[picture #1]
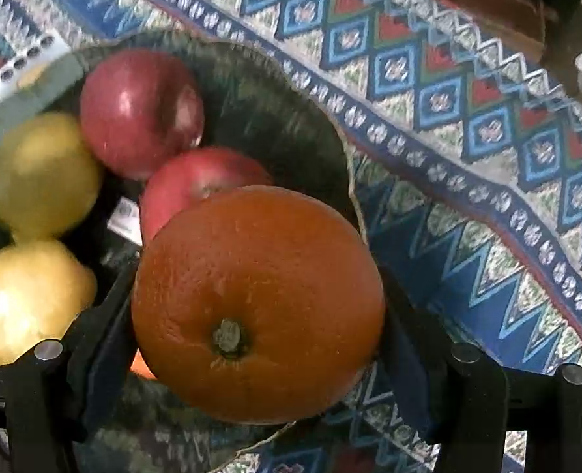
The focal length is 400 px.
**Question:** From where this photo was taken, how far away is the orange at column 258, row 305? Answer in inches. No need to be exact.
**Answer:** 3 inches

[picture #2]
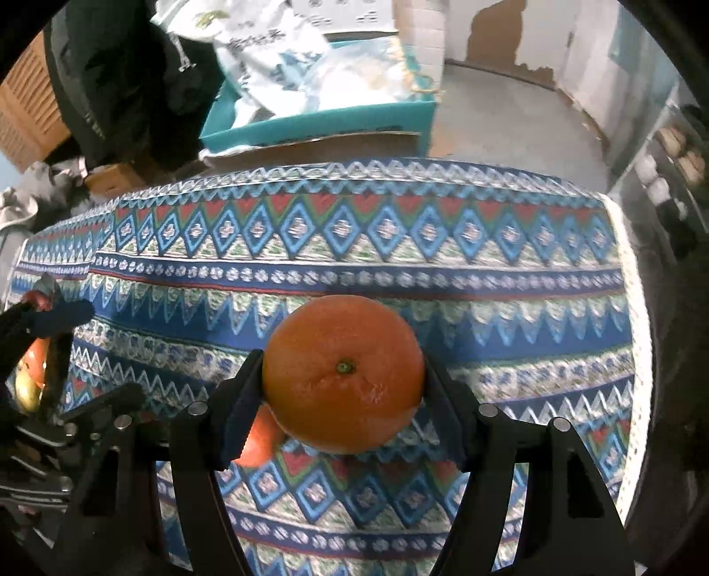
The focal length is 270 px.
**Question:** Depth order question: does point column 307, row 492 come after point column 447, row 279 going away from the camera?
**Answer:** no

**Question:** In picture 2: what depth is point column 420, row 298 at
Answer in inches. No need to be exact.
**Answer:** 8 inches

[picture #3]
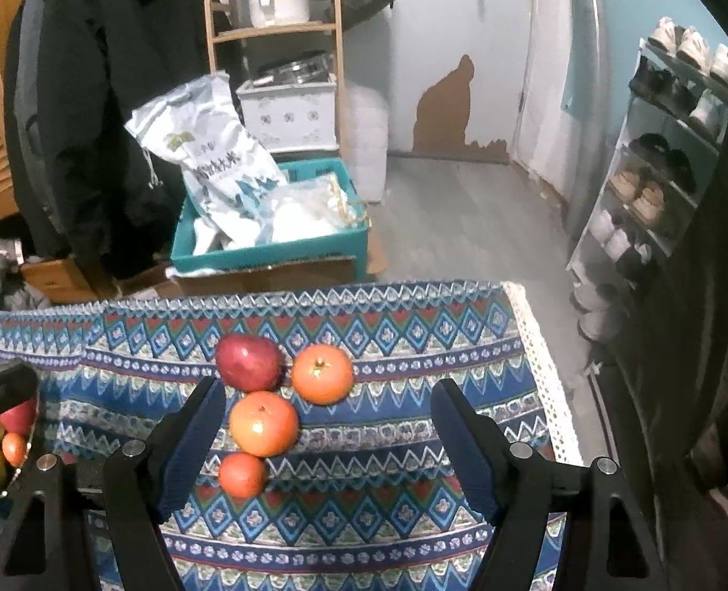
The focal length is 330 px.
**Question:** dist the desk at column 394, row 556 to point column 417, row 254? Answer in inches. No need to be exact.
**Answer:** 36 inches

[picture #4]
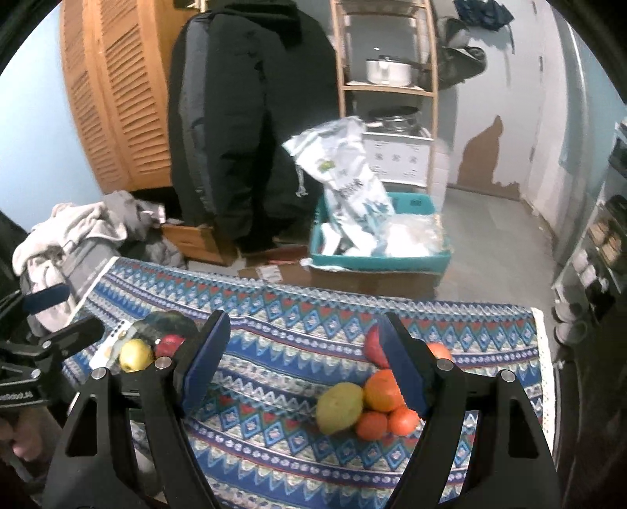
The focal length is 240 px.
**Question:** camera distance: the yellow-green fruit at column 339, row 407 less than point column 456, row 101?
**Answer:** yes

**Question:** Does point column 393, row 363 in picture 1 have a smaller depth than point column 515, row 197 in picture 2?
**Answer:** yes

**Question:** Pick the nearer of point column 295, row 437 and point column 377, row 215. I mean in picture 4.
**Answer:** point column 295, row 437

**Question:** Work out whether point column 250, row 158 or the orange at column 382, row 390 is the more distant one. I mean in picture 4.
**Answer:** point column 250, row 158

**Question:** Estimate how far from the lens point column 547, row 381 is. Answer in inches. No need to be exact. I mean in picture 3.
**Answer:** 13 inches

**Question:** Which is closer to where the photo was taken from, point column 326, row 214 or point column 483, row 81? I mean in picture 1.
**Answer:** point column 326, row 214

